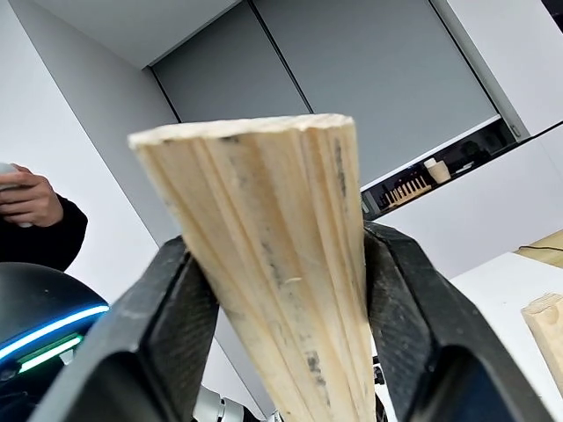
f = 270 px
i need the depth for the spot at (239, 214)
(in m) Roughly 0.061 m from the viewpoint.
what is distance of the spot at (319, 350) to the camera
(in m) It's roughly 0.078 m from the lens.
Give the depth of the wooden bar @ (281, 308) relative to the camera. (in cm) Maybe 7.2 cm.
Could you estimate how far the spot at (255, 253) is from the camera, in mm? Approximately 65 mm.
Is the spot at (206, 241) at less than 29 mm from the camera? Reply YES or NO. NO
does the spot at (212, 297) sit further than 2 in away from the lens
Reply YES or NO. YES
